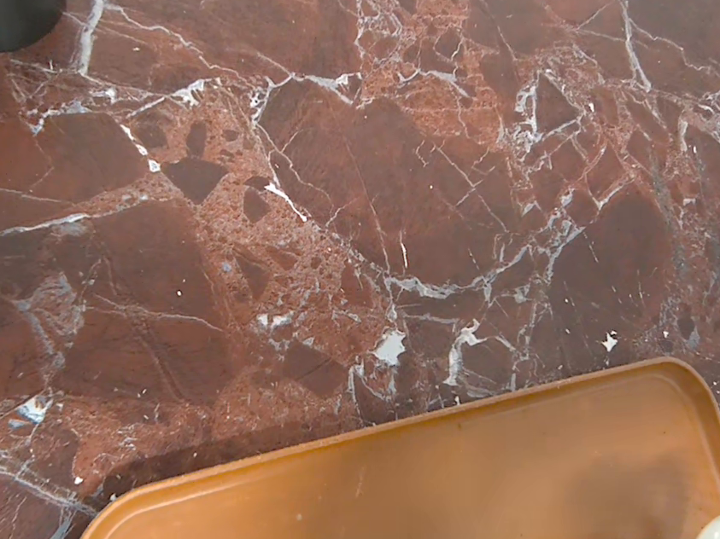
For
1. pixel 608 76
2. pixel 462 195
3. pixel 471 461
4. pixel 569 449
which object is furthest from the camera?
pixel 608 76

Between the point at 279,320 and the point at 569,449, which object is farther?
the point at 569,449

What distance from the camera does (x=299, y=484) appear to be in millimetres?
257

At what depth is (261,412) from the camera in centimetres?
26.2

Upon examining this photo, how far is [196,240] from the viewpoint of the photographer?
27.4 cm

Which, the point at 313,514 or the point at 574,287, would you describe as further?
the point at 574,287

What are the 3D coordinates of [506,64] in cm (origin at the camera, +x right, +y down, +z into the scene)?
(9.6, -13.0, 42.0)

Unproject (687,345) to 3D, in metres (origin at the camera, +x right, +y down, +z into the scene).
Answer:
(0.214, 0.049, 0.414)

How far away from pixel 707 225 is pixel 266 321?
0.357 metres

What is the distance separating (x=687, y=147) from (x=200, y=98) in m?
0.380

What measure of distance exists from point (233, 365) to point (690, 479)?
0.950 feet

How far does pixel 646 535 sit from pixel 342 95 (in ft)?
0.957

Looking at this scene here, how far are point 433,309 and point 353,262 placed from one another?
52 millimetres

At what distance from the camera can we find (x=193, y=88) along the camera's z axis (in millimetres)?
300

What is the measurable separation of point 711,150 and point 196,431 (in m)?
0.454

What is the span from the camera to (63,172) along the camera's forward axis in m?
0.254

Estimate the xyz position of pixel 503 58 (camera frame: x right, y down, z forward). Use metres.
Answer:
(0.094, -0.134, 0.420)

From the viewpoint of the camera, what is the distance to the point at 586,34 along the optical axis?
1.551ft

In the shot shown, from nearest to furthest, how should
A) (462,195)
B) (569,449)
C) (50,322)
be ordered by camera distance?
1. (50,322)
2. (569,449)
3. (462,195)

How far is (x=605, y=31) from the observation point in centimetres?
48.5

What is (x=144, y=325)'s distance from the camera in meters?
0.250

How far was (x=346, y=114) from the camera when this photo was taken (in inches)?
13.45

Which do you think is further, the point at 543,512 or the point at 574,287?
the point at 574,287
